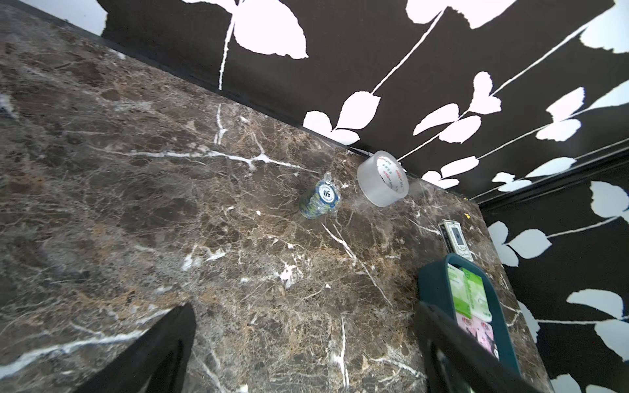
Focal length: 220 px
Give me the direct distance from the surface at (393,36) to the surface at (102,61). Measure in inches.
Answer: 14.9 in
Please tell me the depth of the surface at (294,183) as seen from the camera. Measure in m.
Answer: 0.351 m
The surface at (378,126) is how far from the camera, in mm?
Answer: 467 mm
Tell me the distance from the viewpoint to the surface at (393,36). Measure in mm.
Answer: 317 mm
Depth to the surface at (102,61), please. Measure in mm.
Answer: 266 mm
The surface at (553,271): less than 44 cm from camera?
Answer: no
